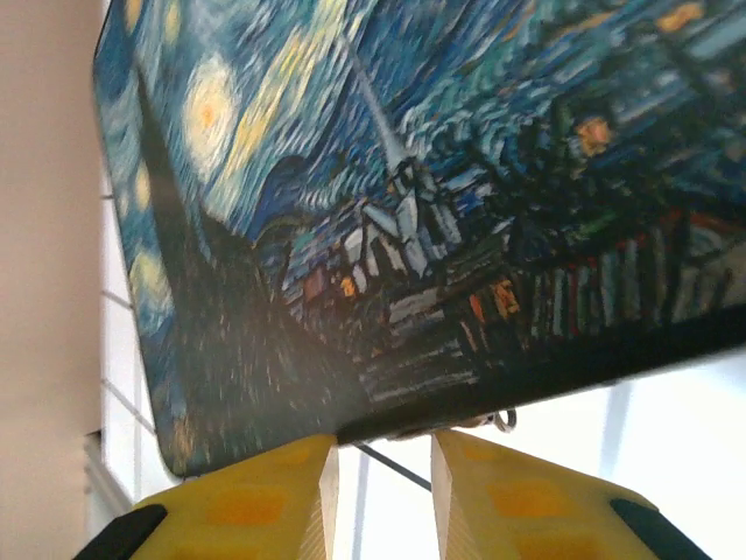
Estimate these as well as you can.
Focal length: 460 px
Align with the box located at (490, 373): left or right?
Right, as far as I can tell.
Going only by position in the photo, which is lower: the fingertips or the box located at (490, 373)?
In the photo, the fingertips appear lower than the box located at (490, 373).
